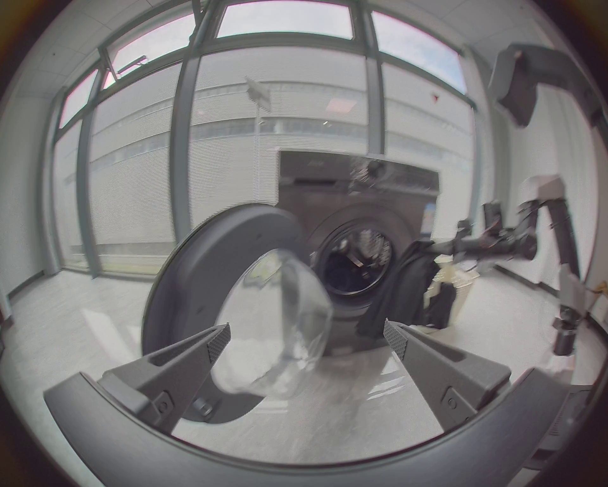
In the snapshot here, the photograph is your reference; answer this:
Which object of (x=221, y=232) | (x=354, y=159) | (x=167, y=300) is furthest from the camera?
(x=354, y=159)

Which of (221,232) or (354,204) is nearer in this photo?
(221,232)

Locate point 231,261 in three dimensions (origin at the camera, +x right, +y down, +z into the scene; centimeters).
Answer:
(-9.4, 2.3, 20.3)

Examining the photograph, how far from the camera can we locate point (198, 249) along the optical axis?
0.166 metres

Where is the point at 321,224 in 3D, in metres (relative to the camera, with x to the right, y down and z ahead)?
(0.055, -0.058, 0.493)

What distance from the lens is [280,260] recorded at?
0.994 ft

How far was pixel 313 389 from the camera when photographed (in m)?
0.474

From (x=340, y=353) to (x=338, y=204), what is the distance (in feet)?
2.037

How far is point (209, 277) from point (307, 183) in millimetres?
359

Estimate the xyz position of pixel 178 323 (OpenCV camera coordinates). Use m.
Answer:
(-0.141, 0.090, 0.146)

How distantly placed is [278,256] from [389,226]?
0.406 metres

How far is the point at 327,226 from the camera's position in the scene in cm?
50.0

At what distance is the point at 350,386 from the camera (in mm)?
478

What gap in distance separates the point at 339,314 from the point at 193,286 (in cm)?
57.9

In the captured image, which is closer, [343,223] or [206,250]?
[206,250]

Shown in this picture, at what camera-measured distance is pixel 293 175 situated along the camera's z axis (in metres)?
0.430

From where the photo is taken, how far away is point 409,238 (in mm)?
539

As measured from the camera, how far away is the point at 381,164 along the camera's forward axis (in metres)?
0.433

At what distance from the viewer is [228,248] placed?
0.199 meters

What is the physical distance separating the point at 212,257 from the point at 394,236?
0.553 meters

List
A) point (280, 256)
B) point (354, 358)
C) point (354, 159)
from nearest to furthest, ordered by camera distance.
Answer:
point (280, 256), point (354, 159), point (354, 358)

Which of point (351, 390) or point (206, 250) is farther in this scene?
point (351, 390)

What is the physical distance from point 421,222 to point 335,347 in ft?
2.061
